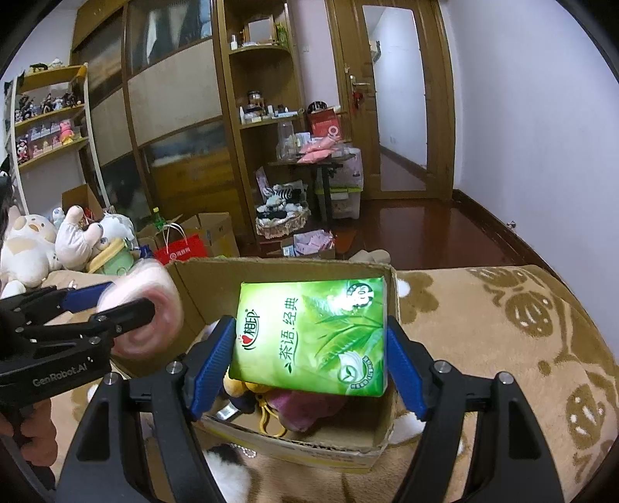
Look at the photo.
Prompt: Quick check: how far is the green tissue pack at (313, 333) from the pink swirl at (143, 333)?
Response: 14.1 centimetres.

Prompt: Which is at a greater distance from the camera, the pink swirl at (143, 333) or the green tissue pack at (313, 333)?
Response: The pink swirl.

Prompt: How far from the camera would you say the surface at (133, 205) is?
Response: 145.0 centimetres.

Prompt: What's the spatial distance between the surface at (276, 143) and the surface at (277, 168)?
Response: 16.6 centimetres.

